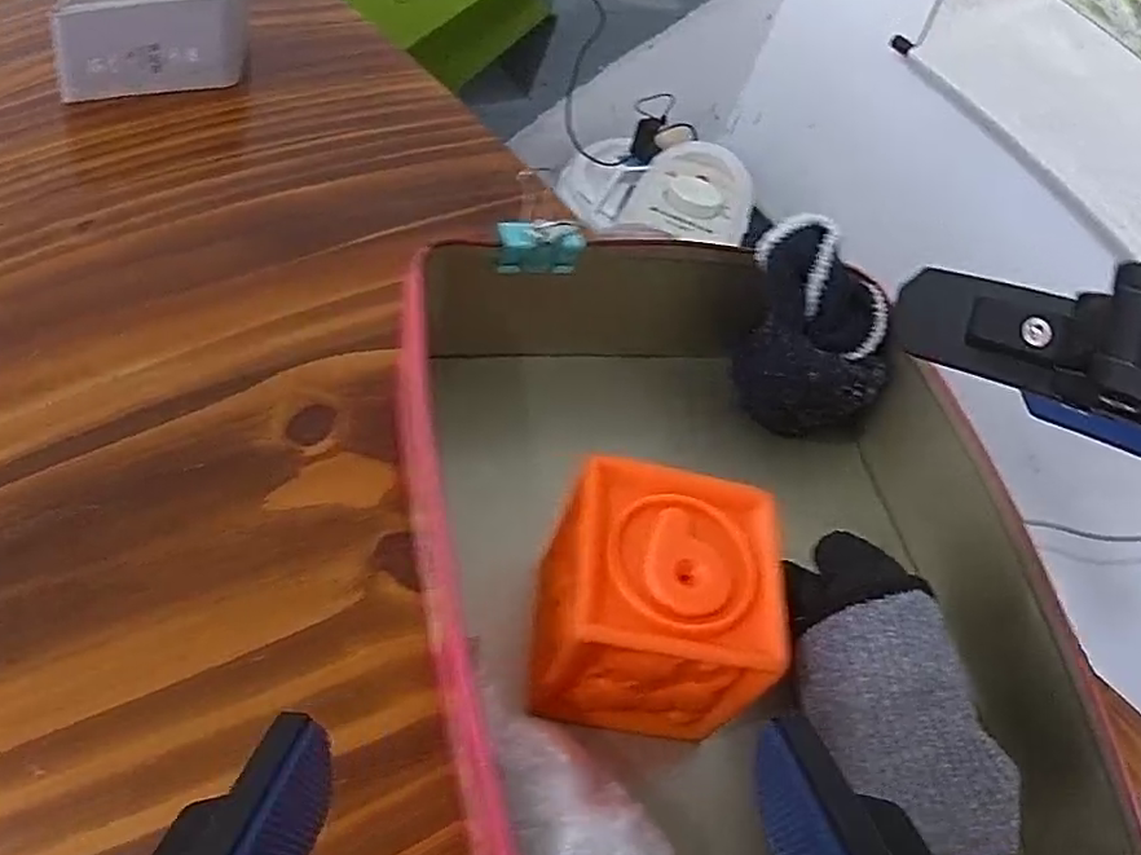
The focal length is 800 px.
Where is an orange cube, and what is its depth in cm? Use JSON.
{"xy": [665, 598], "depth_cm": 18.3}
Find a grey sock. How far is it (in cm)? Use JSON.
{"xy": [903, 734], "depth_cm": 18.1}
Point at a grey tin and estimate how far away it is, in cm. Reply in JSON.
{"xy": [150, 30], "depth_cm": 32.9}
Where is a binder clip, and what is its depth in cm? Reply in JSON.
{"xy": [540, 247], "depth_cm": 24.0}
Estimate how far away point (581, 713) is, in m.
0.21
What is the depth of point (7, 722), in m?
0.18
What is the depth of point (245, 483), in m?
0.24
